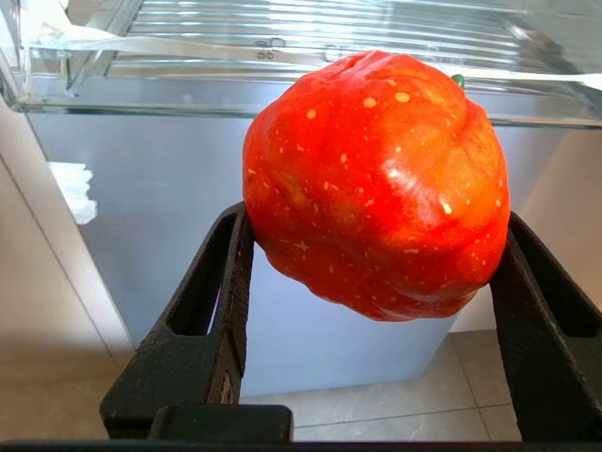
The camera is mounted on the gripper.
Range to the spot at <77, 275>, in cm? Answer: Looks like 71.1 cm.
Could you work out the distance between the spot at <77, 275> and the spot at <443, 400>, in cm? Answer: Around 84.0 cm.
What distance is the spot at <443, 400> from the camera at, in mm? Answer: I'd say 961 mm.
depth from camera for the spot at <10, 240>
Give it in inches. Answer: Somewhere near 25.3 in.
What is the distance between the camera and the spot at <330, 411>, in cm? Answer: That's 94.0 cm.
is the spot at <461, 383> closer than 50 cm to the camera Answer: no
